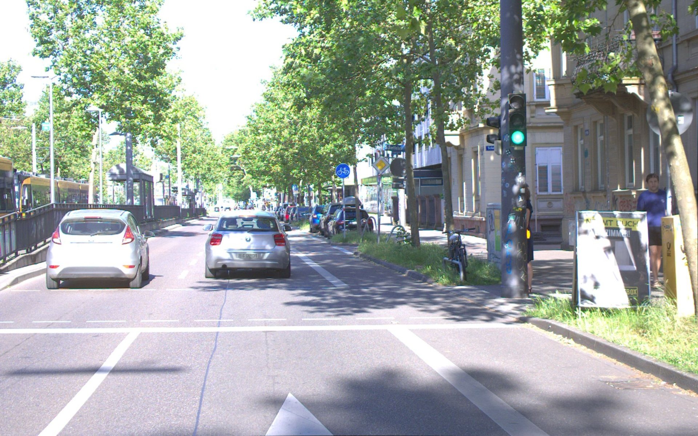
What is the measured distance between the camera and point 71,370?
37.5 feet

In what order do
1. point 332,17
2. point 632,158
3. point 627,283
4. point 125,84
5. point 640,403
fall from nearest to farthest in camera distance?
1. point 640,403
2. point 627,283
3. point 332,17
4. point 632,158
5. point 125,84

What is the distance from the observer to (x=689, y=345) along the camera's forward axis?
12663 mm

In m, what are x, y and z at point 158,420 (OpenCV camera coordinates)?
(-1.34, 1.46, 8.84)

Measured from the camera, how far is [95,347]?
13.5m

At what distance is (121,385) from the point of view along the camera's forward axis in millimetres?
10649

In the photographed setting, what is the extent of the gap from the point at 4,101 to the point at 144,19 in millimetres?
35011

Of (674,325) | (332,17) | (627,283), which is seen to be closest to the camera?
(674,325)

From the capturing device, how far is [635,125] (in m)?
32.6

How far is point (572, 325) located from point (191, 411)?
653 centimetres

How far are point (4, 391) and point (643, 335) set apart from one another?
6974 millimetres

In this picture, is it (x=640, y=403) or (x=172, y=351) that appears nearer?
(x=640, y=403)

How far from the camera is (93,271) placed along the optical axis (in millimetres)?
21378

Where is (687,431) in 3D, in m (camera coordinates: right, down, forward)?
(2.28, 1.45, 8.32)

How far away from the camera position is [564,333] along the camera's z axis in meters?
14.4

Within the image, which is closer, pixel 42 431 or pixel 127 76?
pixel 42 431

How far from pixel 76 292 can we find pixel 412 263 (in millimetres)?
10853

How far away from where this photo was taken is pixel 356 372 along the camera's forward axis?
11.4m

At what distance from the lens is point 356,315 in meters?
17.6

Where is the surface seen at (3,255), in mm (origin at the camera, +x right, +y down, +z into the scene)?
(-6850, 836, 24863)

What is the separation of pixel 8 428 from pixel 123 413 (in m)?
0.93

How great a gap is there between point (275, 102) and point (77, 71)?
28918 millimetres

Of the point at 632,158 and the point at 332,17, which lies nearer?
the point at 332,17
